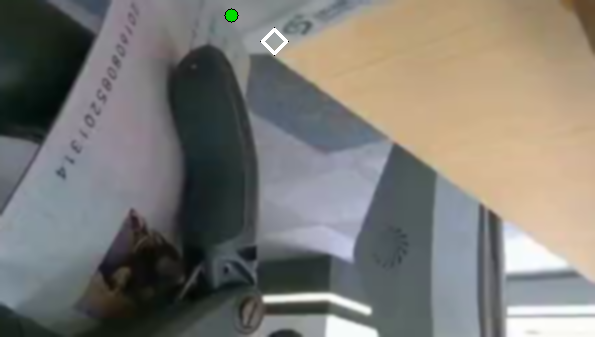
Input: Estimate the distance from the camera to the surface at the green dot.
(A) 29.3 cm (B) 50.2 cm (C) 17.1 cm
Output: C
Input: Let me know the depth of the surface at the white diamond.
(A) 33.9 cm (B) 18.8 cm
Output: B
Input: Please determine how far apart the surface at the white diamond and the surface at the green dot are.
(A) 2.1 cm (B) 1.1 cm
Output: A
